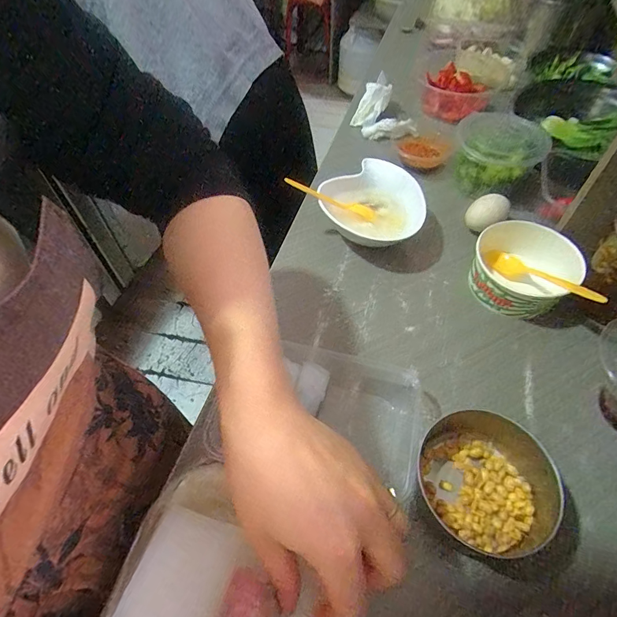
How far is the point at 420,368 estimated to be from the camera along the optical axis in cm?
38.7

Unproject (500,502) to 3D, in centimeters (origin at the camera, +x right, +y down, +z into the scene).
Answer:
(15.1, 15.2, 31.0)

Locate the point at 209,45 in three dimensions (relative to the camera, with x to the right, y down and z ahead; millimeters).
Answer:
(-174, -462, 692)

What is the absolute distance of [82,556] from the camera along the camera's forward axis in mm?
281

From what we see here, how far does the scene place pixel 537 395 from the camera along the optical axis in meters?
0.369

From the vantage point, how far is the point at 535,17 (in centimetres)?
71.7

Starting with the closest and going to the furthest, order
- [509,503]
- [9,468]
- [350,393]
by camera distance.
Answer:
[9,468]
[509,503]
[350,393]

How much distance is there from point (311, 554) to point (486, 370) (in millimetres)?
264

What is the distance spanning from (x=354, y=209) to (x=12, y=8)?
13.25 inches

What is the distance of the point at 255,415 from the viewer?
212 mm

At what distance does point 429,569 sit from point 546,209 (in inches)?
16.27

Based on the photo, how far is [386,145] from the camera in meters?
0.588

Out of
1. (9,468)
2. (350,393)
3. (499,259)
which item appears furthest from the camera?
(499,259)

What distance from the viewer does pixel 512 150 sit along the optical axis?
47.0 centimetres

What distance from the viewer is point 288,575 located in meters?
0.219

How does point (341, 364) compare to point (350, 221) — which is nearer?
point (341, 364)

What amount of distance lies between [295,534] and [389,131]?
56.1 centimetres

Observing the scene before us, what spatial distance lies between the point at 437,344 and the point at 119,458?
1.018 ft

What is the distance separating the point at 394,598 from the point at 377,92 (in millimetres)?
623

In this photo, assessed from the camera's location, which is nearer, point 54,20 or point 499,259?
point 54,20

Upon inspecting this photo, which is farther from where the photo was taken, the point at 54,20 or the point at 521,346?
the point at 521,346

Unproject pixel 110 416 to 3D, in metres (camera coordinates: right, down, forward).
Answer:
(-0.166, 0.090, 0.328)

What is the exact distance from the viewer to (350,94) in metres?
2.066
